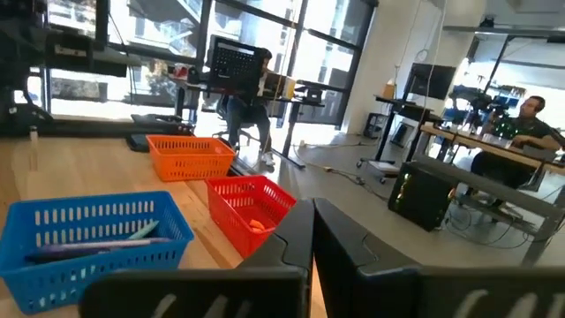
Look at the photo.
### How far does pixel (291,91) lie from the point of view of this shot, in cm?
Roughly 310 cm.

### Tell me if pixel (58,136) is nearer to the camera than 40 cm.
Nope.

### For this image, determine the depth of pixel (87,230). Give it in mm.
Maybe 328 mm.

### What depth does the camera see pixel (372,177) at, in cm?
I'd say 369 cm.

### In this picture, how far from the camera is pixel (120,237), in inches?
About 14 in from the camera.

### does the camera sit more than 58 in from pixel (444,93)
Yep.

